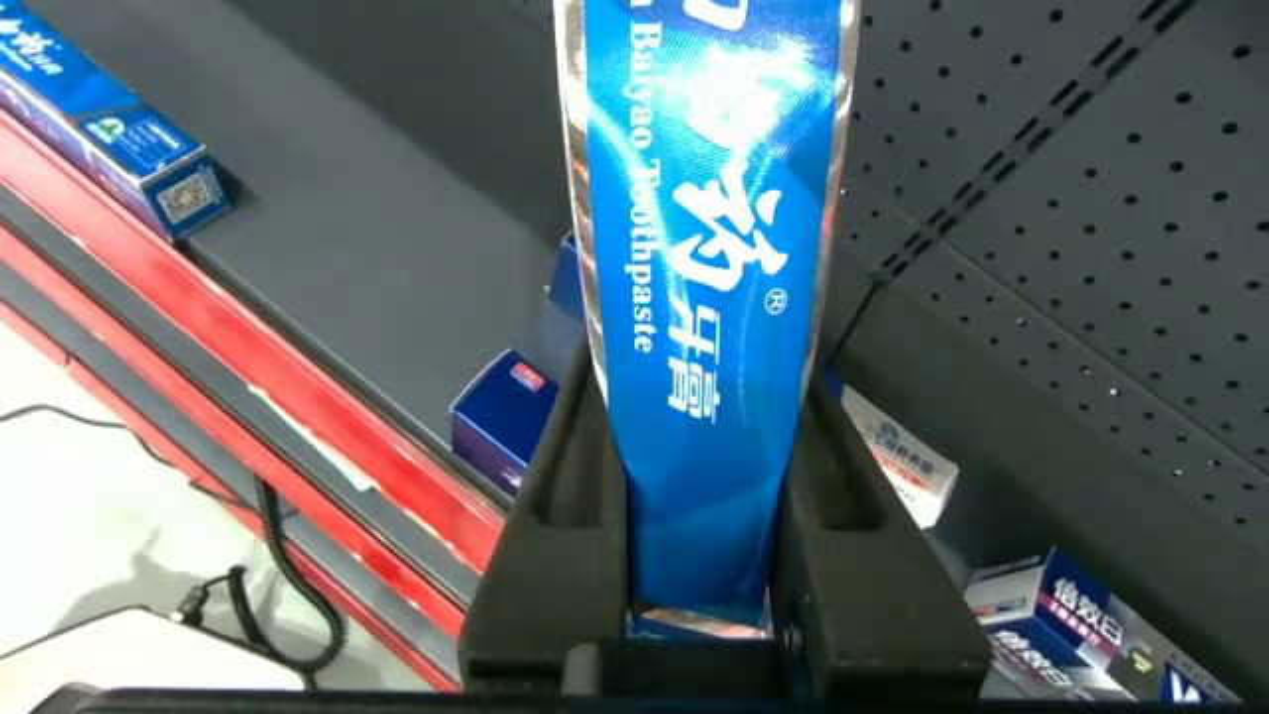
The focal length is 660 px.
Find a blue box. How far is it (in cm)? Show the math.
Position in the image: (121, 141)
Opposite edges: (69, 160), (126, 89)
Size in the image = sqrt((126 - 69)^2 + (160 - 89)^2) = 91 px
Physical size ≈ 4.3 cm
Depth = focal length * physical size / size in the image = 660 * 4.3 / 91 = 31.2 cm
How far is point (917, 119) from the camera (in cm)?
38.6
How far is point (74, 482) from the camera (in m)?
1.032
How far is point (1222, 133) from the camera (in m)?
0.310
